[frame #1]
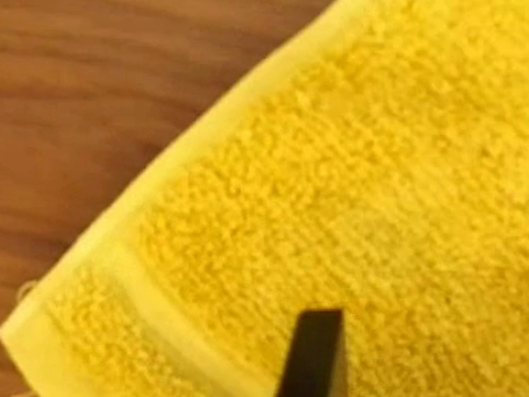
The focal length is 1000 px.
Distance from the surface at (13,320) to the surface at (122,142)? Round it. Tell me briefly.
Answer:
Just about 5 cm.
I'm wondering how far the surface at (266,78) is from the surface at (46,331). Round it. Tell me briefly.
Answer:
Just about 7 cm.
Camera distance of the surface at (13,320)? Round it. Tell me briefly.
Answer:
The depth is 23 cm.
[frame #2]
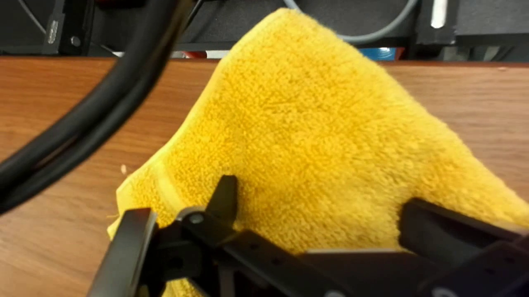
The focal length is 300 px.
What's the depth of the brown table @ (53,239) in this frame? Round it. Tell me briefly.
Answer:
Looks like 21 cm.
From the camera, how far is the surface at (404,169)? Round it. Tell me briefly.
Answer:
Estimated at 13 cm.
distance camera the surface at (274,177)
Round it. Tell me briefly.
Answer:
Somewhere near 14 cm.
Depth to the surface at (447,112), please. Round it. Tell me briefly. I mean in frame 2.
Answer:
It's about 15 cm away.
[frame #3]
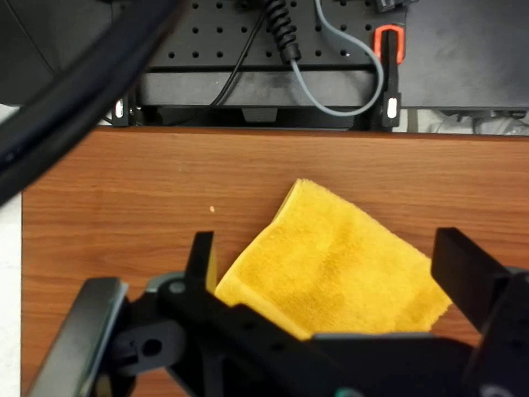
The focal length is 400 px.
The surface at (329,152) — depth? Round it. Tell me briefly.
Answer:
Estimated at 39 cm.
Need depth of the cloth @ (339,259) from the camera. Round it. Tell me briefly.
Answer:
39 cm from the camera.
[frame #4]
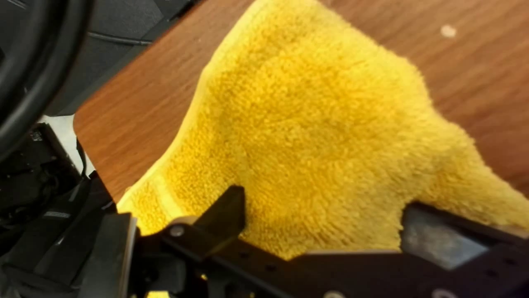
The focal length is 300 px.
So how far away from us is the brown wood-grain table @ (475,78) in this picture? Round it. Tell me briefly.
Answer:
Depth: 12 cm.
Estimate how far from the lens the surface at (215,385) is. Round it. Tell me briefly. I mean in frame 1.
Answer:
Roughly 22 cm from the viewpoint.
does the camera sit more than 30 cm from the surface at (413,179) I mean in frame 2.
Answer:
no
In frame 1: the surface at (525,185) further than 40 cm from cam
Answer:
no
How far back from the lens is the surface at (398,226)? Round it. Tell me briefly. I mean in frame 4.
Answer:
About 13 cm.
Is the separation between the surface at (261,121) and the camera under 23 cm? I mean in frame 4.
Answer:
yes
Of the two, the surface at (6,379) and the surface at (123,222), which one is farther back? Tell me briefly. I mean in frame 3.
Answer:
The surface at (6,379) lies farther out.
